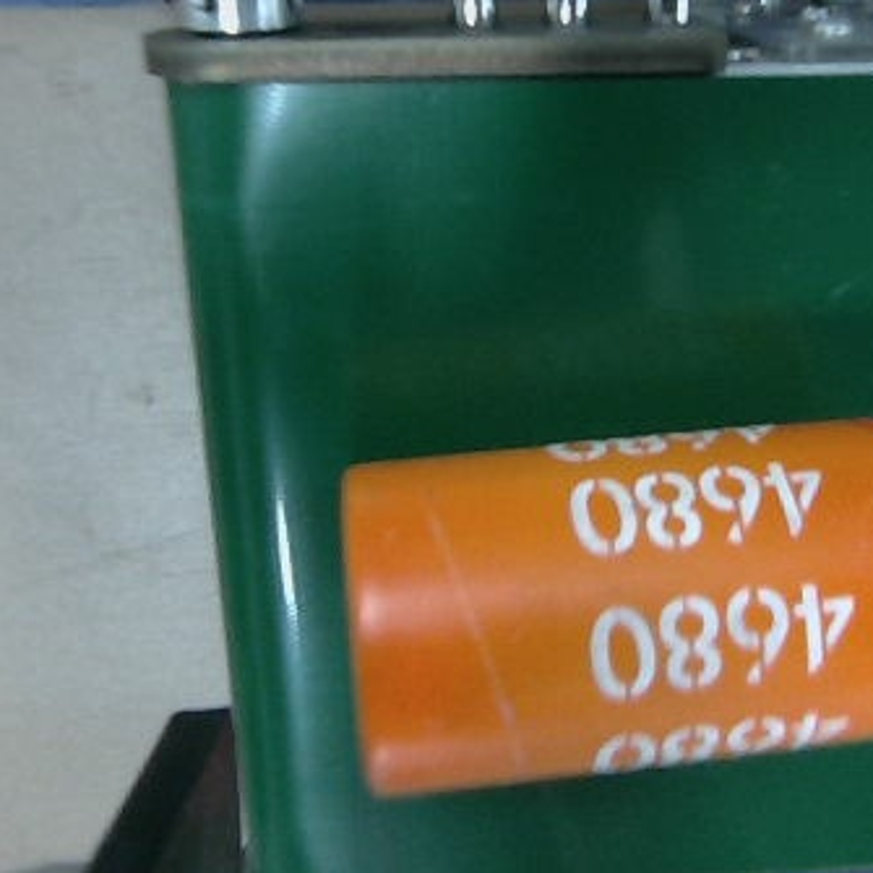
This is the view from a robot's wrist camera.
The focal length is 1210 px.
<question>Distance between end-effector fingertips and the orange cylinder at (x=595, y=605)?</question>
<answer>about 1.8 cm</answer>
